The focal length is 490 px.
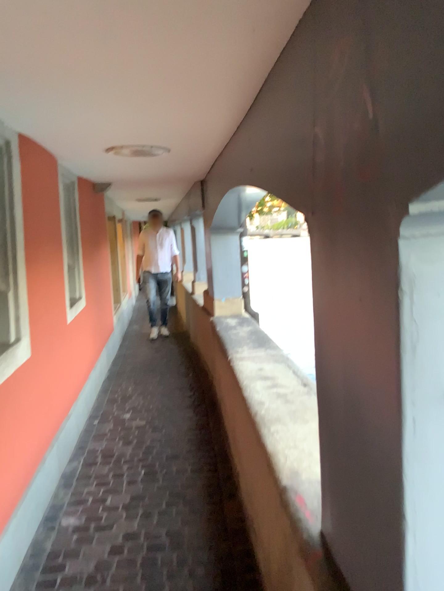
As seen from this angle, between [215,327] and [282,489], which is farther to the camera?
[215,327]

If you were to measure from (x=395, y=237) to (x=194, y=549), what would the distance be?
1983mm

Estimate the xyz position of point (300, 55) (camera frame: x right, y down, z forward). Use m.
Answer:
(0.20, -0.58, 1.23)

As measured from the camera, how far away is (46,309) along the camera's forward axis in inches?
111

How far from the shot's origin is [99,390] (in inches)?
176

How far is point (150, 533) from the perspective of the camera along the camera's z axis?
2.38 meters

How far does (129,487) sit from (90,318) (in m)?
1.81

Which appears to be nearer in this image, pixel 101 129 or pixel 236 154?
pixel 101 129

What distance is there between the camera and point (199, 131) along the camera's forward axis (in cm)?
260

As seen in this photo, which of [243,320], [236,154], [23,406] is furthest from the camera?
[243,320]

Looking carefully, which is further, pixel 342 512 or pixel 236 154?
pixel 236 154

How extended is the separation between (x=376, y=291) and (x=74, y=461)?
282 centimetres

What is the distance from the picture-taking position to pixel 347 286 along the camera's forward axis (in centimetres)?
100

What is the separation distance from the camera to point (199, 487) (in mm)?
2793

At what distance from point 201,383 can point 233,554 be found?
8.18ft

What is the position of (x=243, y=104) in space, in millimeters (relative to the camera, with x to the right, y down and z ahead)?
(91, -775, 2051)

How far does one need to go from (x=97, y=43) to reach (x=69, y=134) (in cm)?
135

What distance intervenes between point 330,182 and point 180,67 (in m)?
0.81

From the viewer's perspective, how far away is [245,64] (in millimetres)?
1569

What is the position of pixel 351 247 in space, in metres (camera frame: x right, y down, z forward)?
(0.26, -0.08, 0.96)

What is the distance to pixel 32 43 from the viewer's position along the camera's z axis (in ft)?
4.57

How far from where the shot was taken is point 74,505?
263 centimetres

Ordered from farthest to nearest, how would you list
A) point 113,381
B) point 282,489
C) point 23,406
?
point 113,381 > point 23,406 > point 282,489
